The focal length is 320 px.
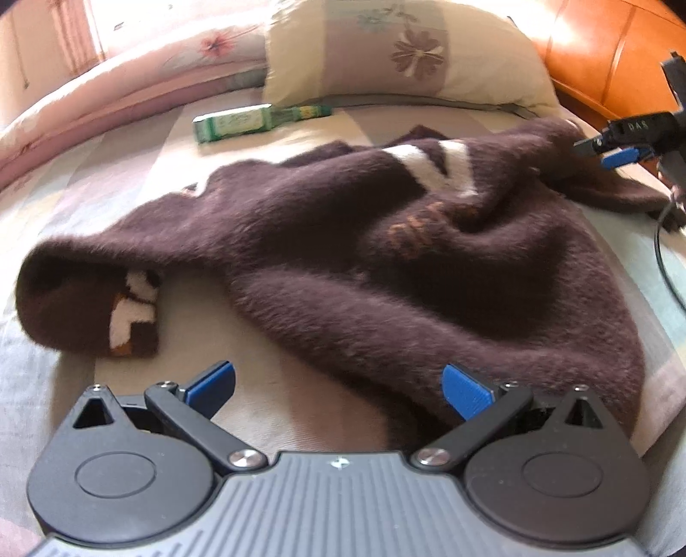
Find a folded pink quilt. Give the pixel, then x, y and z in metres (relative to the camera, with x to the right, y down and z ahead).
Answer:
(129,73), at (-0.492, -0.509, 0.528)

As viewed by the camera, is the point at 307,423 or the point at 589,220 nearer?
the point at 307,423

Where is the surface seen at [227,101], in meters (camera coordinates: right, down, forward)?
(-0.235, -0.404, 0.600)

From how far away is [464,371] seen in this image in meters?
0.117

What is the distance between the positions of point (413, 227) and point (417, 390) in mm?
112

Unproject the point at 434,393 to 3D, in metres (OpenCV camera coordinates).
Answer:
(0.050, 0.054, 0.150)

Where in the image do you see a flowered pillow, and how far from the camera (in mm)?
(407, 52), 456 mm

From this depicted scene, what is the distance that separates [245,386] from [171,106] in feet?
2.443

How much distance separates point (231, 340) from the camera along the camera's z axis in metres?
0.232

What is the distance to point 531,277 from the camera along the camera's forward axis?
0.659 feet

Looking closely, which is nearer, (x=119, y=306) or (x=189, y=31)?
(x=119, y=306)

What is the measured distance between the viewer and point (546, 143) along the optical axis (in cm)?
26.5

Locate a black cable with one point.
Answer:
(657, 250)

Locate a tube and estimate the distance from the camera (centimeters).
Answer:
[232, 122], 44.9 centimeters

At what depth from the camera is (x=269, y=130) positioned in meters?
0.470

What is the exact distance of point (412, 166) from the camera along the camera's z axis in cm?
24.7

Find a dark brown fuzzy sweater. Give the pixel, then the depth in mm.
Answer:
[386, 257], 222 mm

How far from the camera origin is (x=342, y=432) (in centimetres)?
18.7

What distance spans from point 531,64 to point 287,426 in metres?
0.754

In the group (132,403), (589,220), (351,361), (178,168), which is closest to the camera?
(132,403)

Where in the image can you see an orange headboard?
[609,56]

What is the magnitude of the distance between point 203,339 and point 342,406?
11.7 centimetres

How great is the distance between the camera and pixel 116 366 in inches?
8.53
